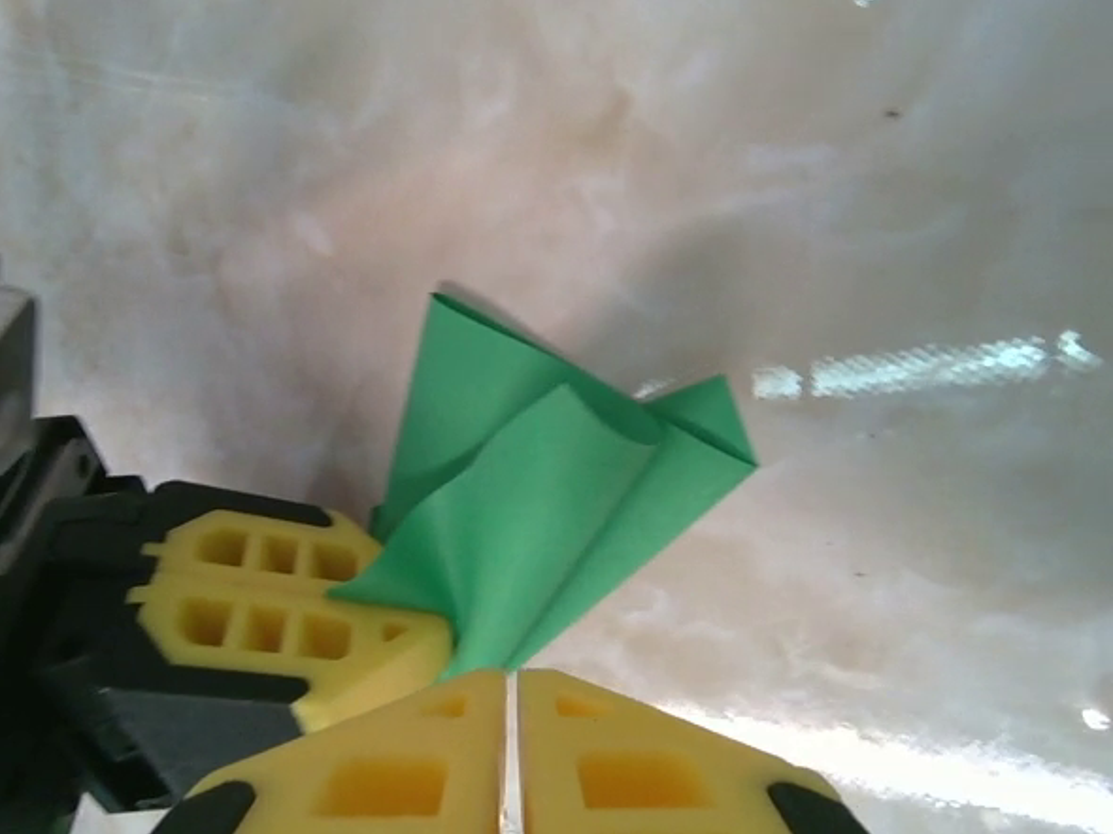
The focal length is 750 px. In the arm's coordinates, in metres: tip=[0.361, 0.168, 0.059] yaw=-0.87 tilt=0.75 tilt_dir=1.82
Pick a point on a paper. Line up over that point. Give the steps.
Paper: pixel (557, 500)
Going straight down, the gripper lands at: (698, 585)
Offset right in the image ≈ -0.021 m
Offset up in the image ≈ 0.015 m
Image right, in the arm's axes = (cos(yaw), sin(yaw)) = (cos(-0.87), sin(-0.87)) = (0.645, -0.764)
Image up, in the arm's axes = (-sin(yaw), cos(yaw)) = (0.764, 0.645)
Move = offset right × image right + offset up × image up = -0.021 × (0.645, -0.764) + 0.015 × (0.764, 0.645) = (-0.002, 0.026) m
Target = tip + move = (0.361, 0.168) + (-0.002, 0.026) = (0.359, 0.194) m
Length of the move = √((-0.002)² + 0.026²) = 0.026 m
Already lined up (within 0.02 m)? 0.026 ≥ 0.02, so no
